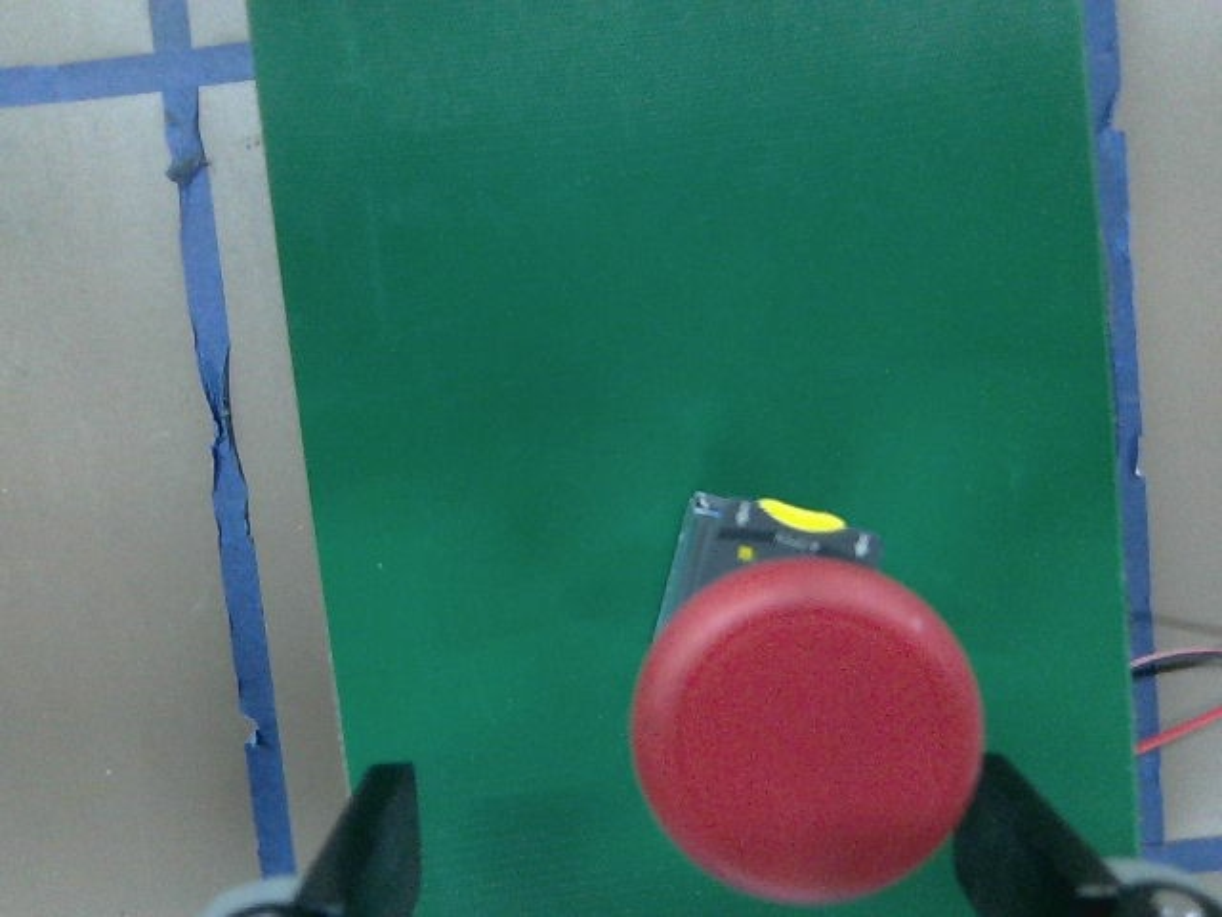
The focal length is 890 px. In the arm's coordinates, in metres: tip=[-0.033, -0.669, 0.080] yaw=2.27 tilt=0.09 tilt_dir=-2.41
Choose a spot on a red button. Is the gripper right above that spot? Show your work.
Red button: at (808, 726)
Spot straight below the gripper: (680, 778)
Error right in the image ≈ 0.017 m
Error up in the image ≈ 0.021 m
Image right, in the arm's axes = (cos(yaw), sin(yaw)) = (cos(2.27), sin(2.27)) = (-0.644, 0.765)
Image up, in the arm's axes = (-sin(yaw), cos(yaw)) = (-0.765, -0.644)
Move = error right × image right + error up × image up = 0.017 × (-0.644, 0.765) + 0.021 × (-0.765, -0.644) = (-0.027, -0.001) m
Goal = tip + move = (-0.033, -0.669) + (-0.027, -0.001) = (-0.060, -0.670) m
Distance to move = √((-0.027)² + (-0.001)²) = 0.027 m
Lined up (within 0.02 m)? 0.027 ≥ 0.02, so no
